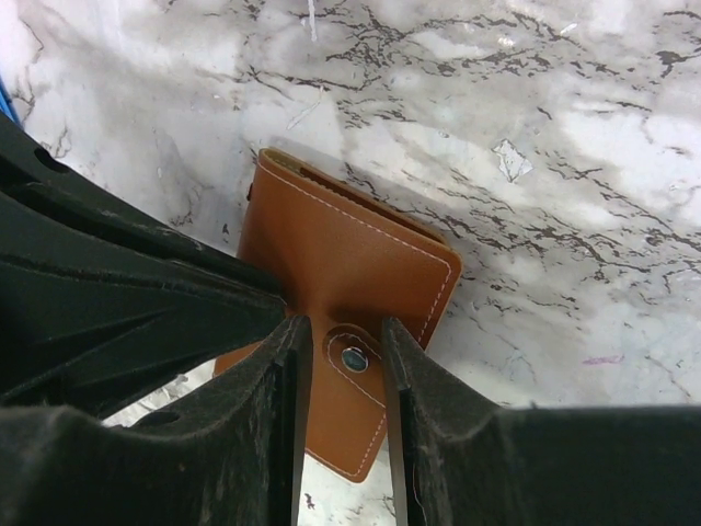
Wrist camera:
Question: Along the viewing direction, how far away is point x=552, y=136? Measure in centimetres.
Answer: That's 12.6 centimetres.

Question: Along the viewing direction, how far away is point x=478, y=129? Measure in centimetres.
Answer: That's 13.5 centimetres.

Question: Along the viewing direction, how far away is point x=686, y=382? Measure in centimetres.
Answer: That's 13.0 centimetres.

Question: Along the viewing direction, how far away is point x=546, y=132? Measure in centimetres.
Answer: That's 12.7 centimetres.

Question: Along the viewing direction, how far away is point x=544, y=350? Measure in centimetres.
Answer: That's 14.7 centimetres.

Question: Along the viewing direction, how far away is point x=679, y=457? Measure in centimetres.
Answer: That's 3.1 centimetres.

